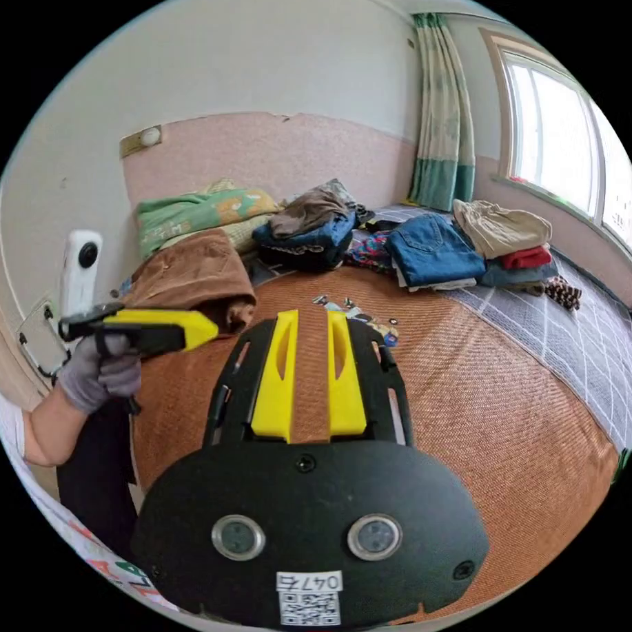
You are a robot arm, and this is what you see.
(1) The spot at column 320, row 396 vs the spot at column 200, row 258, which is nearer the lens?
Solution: spot at column 320, row 396
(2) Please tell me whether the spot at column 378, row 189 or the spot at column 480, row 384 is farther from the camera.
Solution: spot at column 378, row 189
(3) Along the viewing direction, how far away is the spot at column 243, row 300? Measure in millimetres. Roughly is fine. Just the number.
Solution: 484
